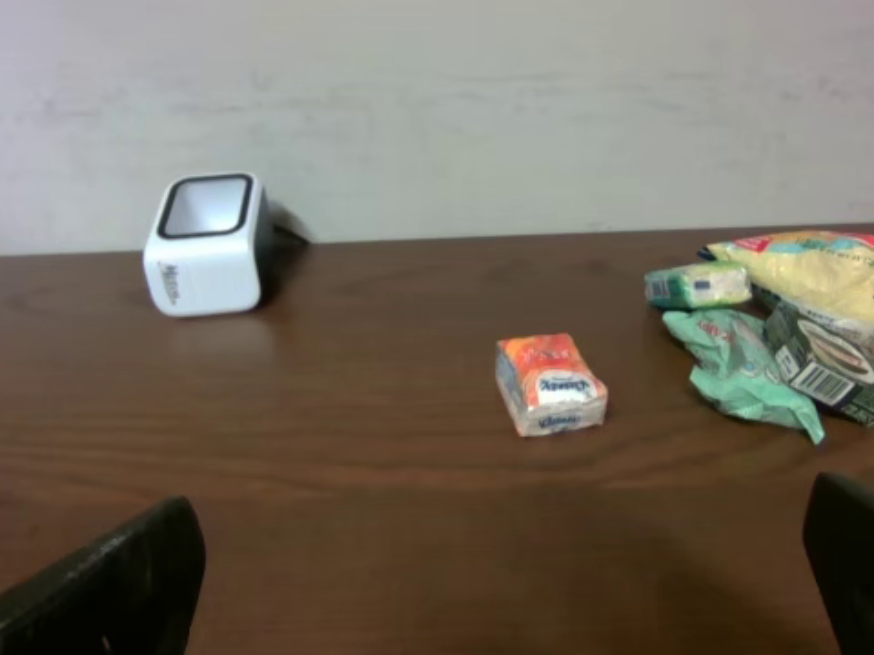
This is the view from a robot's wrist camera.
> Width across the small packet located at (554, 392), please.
Around 6.1 cm
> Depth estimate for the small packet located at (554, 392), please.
Around 35.2 cm
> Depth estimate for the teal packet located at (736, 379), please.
Around 36.5 cm
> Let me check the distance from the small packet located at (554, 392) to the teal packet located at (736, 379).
Around 11.5 cm
